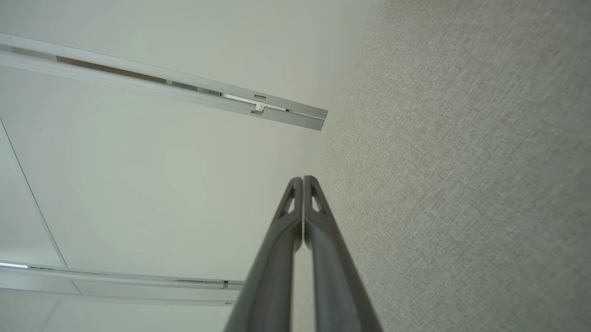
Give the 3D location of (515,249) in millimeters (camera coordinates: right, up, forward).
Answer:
(115, -44, 115)

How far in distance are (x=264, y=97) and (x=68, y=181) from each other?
0.778 m

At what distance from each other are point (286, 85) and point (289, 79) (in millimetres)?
21

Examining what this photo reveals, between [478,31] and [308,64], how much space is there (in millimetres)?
549

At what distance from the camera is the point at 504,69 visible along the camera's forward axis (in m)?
0.131

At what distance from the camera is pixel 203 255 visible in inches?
42.88

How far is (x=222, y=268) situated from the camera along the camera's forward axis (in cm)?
116.6

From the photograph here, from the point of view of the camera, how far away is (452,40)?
0.171 m

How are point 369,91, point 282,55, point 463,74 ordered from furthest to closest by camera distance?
point 282,55 > point 369,91 > point 463,74

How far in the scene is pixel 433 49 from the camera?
187mm

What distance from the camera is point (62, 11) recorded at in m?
0.528

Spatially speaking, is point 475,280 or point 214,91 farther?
point 214,91

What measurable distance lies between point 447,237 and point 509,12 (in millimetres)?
147

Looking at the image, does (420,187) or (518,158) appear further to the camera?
(420,187)

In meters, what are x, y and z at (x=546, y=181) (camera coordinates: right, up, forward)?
(0.123, -0.008, 0.106)

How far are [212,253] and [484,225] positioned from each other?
3.790ft

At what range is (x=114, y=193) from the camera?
32.97 inches

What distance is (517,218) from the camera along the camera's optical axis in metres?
0.115

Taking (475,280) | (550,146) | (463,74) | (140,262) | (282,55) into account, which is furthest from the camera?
(140,262)

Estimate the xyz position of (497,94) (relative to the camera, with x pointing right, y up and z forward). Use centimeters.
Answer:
(12.2, 4.3, 13.3)

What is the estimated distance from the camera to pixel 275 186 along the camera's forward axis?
0.899 meters

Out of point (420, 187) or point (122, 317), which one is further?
point (122, 317)

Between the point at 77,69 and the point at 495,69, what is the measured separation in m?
0.890
